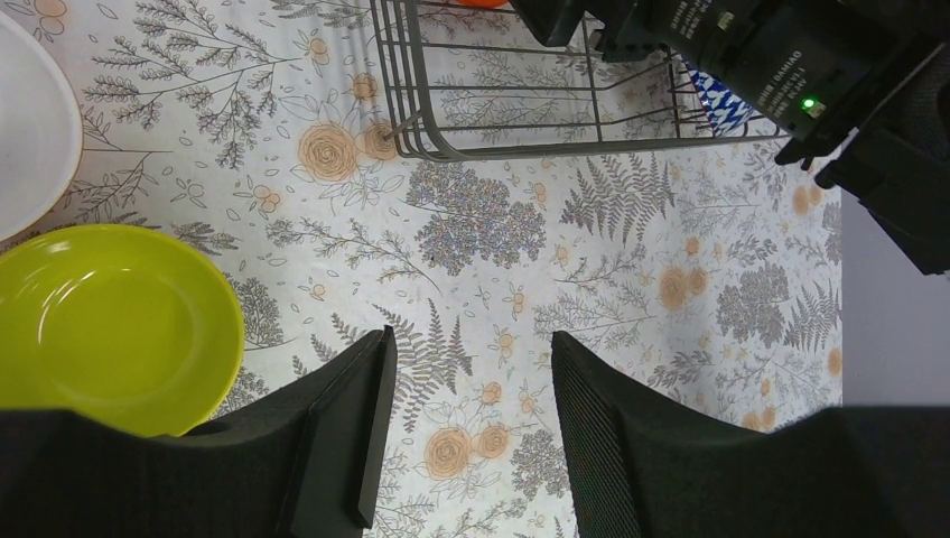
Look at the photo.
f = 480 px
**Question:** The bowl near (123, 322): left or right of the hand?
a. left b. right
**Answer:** a

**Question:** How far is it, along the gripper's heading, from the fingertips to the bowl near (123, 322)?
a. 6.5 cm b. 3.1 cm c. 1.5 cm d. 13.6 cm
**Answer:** a

